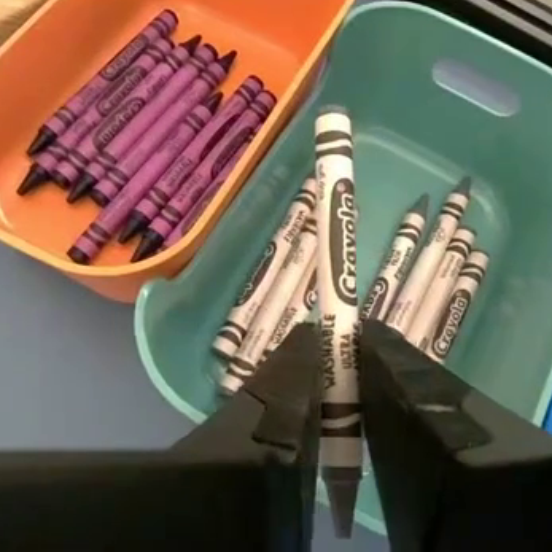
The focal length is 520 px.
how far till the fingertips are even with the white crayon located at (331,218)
11mm
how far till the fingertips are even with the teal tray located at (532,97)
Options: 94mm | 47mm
94mm
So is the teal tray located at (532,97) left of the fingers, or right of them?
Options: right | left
right
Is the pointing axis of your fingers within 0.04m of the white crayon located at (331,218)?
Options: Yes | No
Yes
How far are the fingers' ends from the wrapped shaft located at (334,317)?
10mm
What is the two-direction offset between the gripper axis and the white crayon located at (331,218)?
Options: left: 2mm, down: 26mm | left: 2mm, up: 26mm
left: 2mm, up: 26mm
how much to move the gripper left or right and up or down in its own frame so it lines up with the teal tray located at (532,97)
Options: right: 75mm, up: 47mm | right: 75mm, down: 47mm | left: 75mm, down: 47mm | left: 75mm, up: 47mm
right: 75mm, up: 47mm
